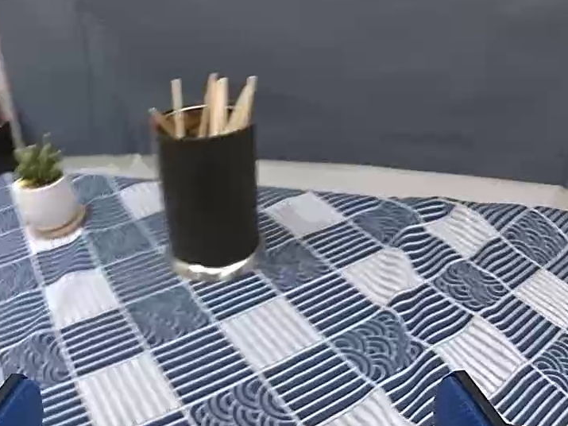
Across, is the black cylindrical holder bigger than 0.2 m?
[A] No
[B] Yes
A
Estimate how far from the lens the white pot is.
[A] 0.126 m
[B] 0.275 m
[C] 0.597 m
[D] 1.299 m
C
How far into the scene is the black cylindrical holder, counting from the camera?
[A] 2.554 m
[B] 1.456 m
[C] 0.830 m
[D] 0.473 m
D
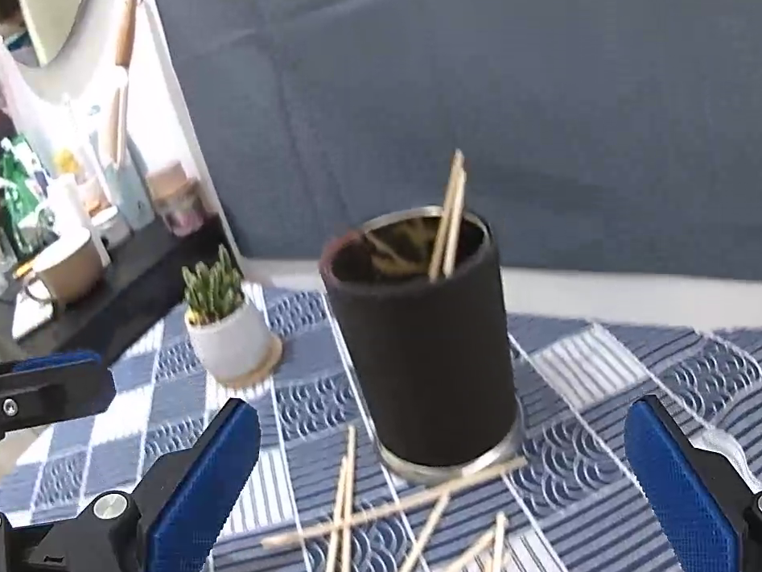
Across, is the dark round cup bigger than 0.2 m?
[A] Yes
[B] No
B
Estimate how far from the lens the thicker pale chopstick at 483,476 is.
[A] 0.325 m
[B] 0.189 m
A
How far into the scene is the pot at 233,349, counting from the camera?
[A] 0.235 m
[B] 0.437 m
B
